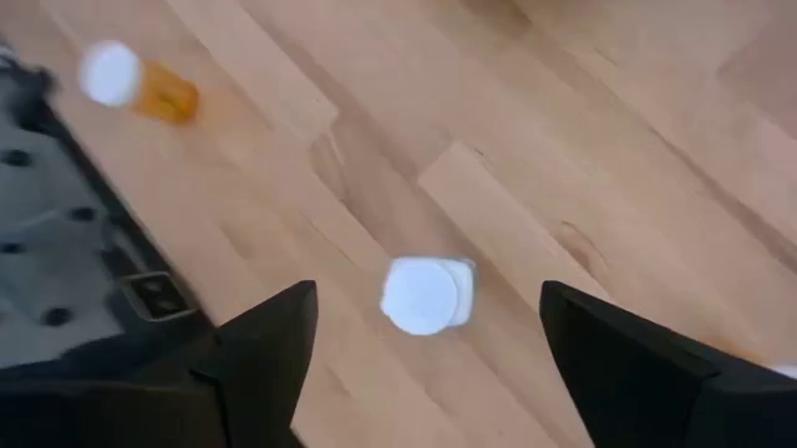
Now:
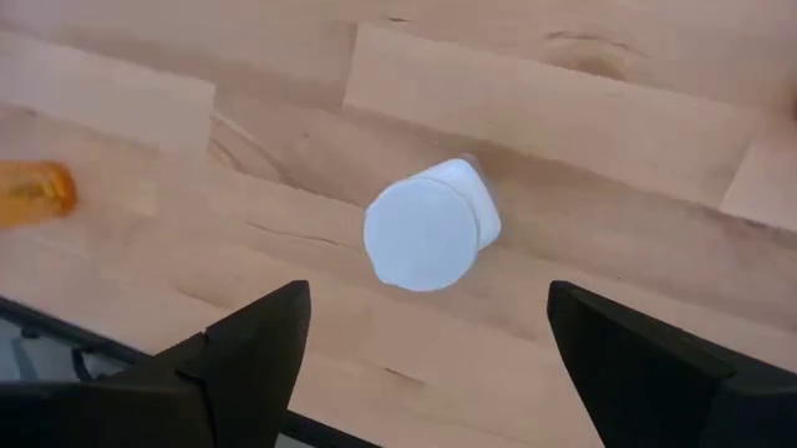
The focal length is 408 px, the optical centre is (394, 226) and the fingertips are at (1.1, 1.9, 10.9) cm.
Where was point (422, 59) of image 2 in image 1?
[481, 186]
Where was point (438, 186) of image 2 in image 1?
[449, 274]
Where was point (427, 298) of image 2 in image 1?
[393, 336]
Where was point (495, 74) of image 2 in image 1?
[520, 224]
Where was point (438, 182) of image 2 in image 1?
[450, 272]
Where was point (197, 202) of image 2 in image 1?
[275, 177]
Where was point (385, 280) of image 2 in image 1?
[387, 309]
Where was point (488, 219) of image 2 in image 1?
[464, 310]
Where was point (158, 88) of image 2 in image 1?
[300, 90]
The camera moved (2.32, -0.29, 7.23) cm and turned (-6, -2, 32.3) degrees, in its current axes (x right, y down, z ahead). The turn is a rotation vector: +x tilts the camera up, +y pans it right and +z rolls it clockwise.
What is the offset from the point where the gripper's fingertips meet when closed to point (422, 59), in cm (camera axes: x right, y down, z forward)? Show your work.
In image 1: (481, 186)
Lens distortion: small
Without the rotation = (481, 186) rotated by (6, 2, -32.3) degrees = (449, 98)
Disparity in y = 98 − 59 = 39 px
Pixels from centre = 98 − 226 = -128 px
Depth = (focal length × move down − pixels from centre × move ahead) / disparity = (408 × (-0.29) − (-128) × 7.23) / 39 = (-118.32 − (-925.44)) / 39 = 807.12 / 39 = 20.7 cm
Right of the camera = (x − centre x) × depth / focal length = (422 − 394) × 20.7 / 408 = 1.4 cm
Down from the camera = (y − centre y) × depth / focal length = (59 − 226) × 20.7 / 408 = -8.5 cm
From the fingertips = (right, down, depth) − fingertips = (1.4, -8.5, 20.7) − (1.1, 1.9, 10.9) = (0.3, -10.4, 9.8) cm
If I closed now, would that point be between the fingertips? no
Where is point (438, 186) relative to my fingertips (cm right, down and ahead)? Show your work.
In image 1: (449, 274)
Lens distortion: small
Without the rotation = (449, 274) rotated by (6, 2, -32.3) degrees = (468, 193)
Disparity in x = 468 − 438 = 30 px
Pixels from centre = 468 − 394 = 74 px
Depth = (focal length × move right − pixels from centre × move ahead) / disparity = (408 × 2.32 − 74 × 7.23) / 30 = (946.56 − 535.02) / 30 = 411.54 / 30 = 13.7 cm
Right of the camera = (x − centre x) × depth / focal length = (438 − 394) × 13.7 / 408 = 1.5 cm
Down from the camera = (y − centre y) × depth / focal length = (186 − 226) × 13.7 / 408 = -1.3 cm
From the fingertips = (right, down, depth) − fingertips = (1.5, -1.3, 13.7) − (1.1, 1.9, 10.9) = (0.4, -3.2, 2.8) cm
If I closed now, would that point be between the fingertips? no
